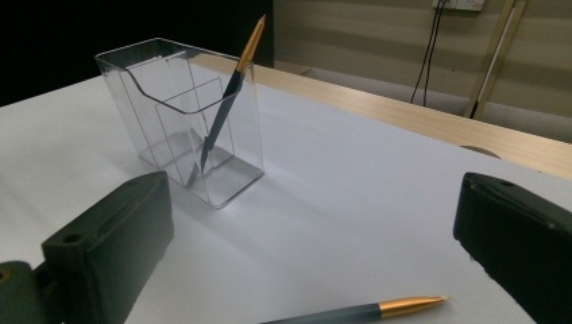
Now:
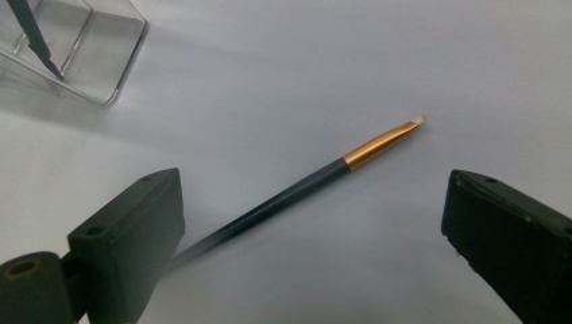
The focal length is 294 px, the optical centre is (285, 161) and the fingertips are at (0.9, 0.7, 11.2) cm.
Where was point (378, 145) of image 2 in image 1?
[409, 303]
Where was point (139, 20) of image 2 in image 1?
[260, 170]
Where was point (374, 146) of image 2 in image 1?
[405, 303]
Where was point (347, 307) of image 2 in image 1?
out of view
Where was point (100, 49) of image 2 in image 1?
[227, 176]
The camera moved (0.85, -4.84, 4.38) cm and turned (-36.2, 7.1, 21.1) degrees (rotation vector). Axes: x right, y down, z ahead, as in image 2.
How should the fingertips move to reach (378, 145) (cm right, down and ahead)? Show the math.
In image 1: (409, 303)
Lens distortion: small
With the camera's turn undone = (409, 303) rotated by (36.2, -7.1, -21.1) degrees = (369, 66)
Shift in y = 66 - 145 = -79 px
Pixels from centre = 66 - 161 = -95 px
Depth = (focal length * move down - pixels from centre * move ahead) / shift = (294 * (-4.84) - (-95) * 4.38) / (-79) = (-1422.96 - (-416.1)) / (-79) = -1006.86 / (-79) = 12.7 cm
Right of the camera = (x - centre x) * depth / focal length = (378 - 285) * 12.7 / 294 = 4.0 cm
Down from the camera = (y - centre y) * depth / focal length = (145 - 161) * 12.7 / 294 = -0.7 cm
From the fingertips = (right, down, depth) - fingertips = (4.0, -0.7, 12.7) - (0.9, 0.7, 11.2) = (3.1, -1.4, 1.5) cm
Is that point where the fingertips would close? no
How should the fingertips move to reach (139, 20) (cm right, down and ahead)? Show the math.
In image 1: (260, 170)
Lens distortion: small
With the camera's turn undone = (260, 170) rotated by (36.2, -7.1, -21.1) degrees = (180, -18)
Shift in x = 180 - 139 = 41 px
Pixels from centre = 180 - 285 = -105 px
Depth = (focal length * move right - pixels from centre * move ahead) / shift = (294 * 0.85 - (-105) * 4.38) / 41 = (249.9 - (-459.9)) / 41 = 709.8 / 41 = 17.3 cm
Right of the camera = (x - centre x) * depth / focal length = (139 - 285) * 17.3 / 294 = -8.6 cm
Down from the camera = (y - centre y) * depth / focal length = (20 - 161) * 17.3 / 294 = -8.3 cm
From the fingertips = (right, down, depth) - fingertips = (-8.6, -8.3, 17.3) - (0.9, 0.7, 11.2) = (-9.5, -9.0, 6.1) cm
Is that point where the fingertips would close? no
